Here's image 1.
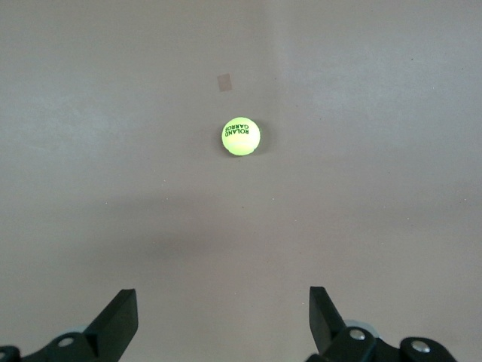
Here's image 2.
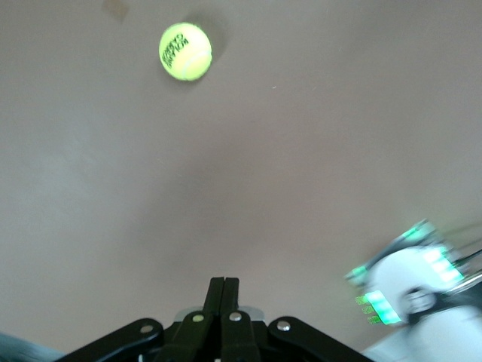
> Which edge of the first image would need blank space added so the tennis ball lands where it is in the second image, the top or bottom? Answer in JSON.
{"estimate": "bottom"}
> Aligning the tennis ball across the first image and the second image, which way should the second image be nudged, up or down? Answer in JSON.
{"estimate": "down"}
